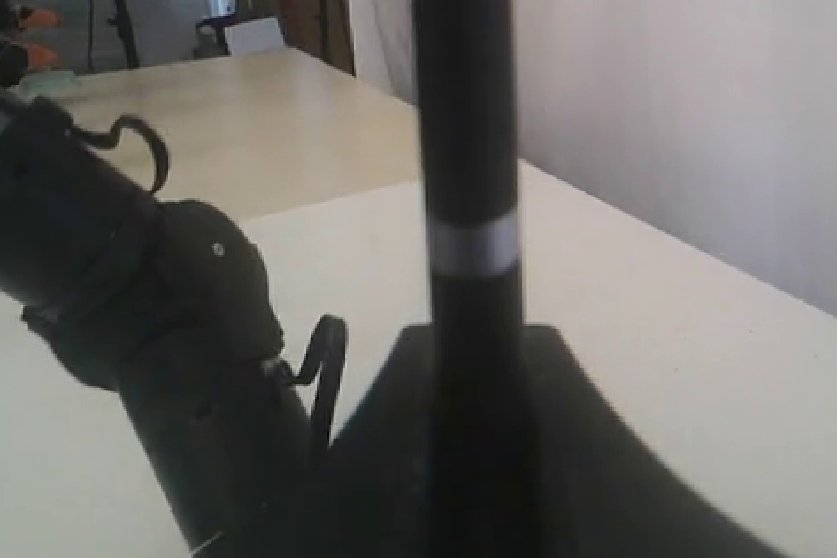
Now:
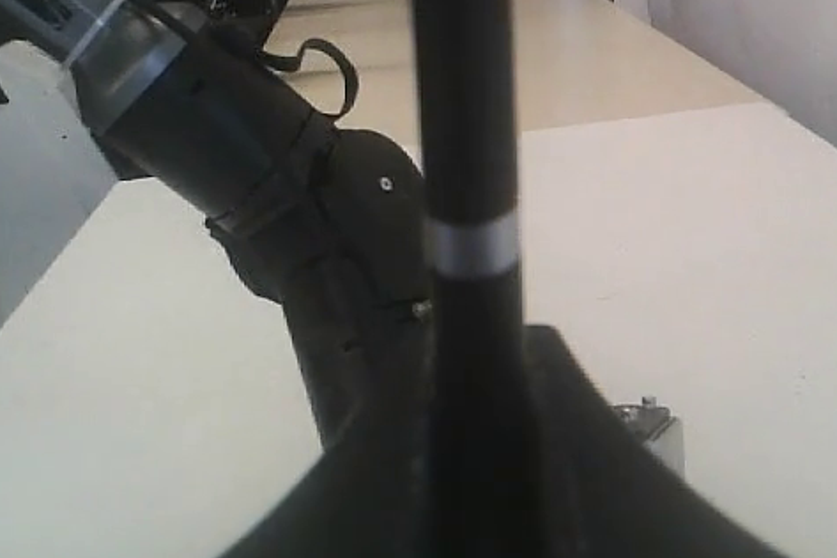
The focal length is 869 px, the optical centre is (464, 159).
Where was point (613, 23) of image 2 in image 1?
[358, 97]
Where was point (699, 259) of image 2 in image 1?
hidden
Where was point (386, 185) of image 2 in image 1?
[219, 250]
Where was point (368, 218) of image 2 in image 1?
[208, 284]
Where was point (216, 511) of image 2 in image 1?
out of view
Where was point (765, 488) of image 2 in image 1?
hidden
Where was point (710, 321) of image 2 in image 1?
hidden
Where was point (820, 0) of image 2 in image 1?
[545, 62]
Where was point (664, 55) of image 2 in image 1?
[413, 122]
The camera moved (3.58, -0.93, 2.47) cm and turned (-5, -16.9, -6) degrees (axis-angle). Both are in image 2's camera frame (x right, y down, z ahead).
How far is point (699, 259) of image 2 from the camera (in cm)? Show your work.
In image 1: hidden, so can't triangulate
Estimated depth: about 68.3 cm
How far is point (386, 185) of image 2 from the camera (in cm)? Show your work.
In image 1: (219, 250)
Lens distortion: small
Corrected for the turn = (219, 250) rotated by (5, 16.9, 6) degrees = (478, 160)
Disparity in x = 478 - 386 = 92 px
Pixels from centre = 478 - 464 = 14 px
Depth = (focal length * move right - pixels from centre * move ahead) / disparity = (869 * 3.58 - 14 * 2.47) / 92 = (3111.02 - 34.58) / 92 = 3076.44 / 92 = 33.4 cm
